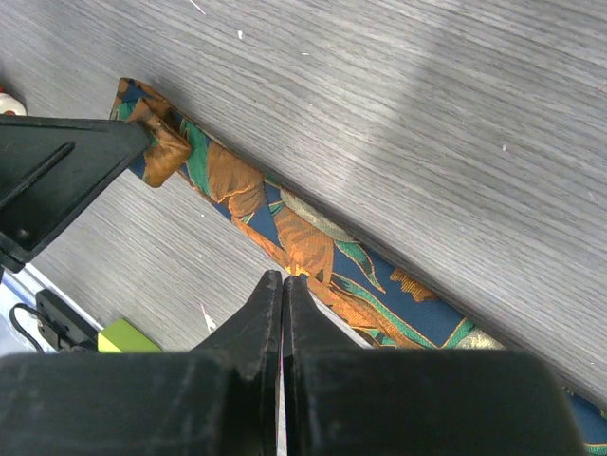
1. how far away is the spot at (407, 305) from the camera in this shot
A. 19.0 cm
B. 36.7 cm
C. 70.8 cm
A
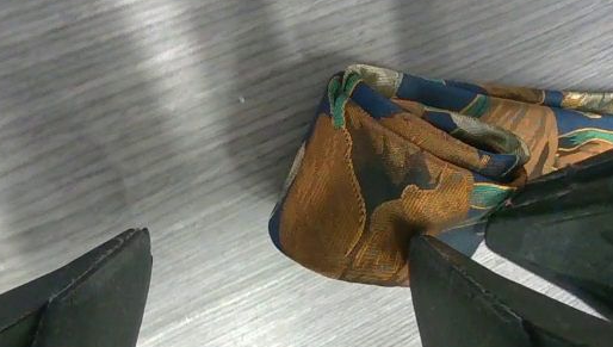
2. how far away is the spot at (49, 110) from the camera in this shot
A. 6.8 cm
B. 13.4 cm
B
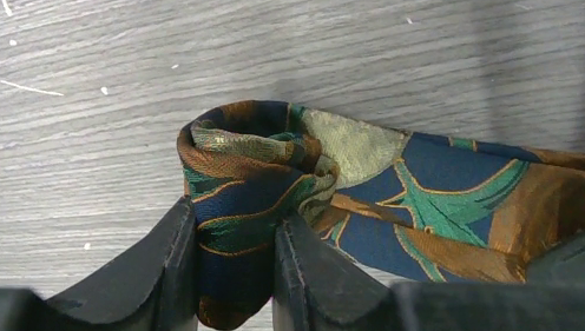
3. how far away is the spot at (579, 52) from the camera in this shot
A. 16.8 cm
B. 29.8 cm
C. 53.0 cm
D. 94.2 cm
A
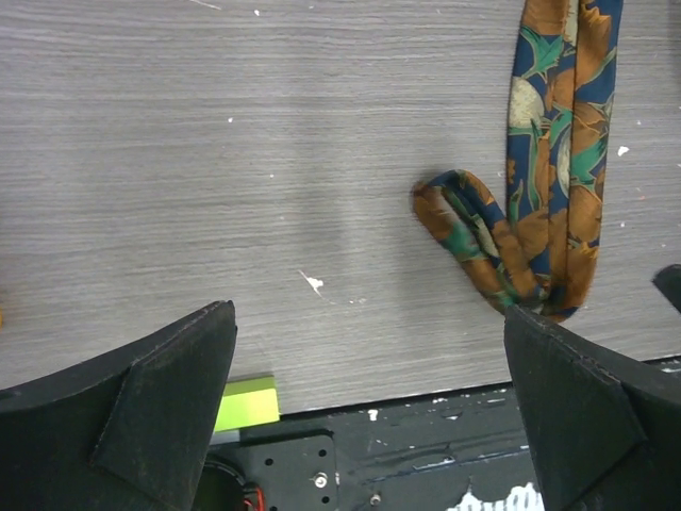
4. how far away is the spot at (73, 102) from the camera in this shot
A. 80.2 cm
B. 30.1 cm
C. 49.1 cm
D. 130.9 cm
B
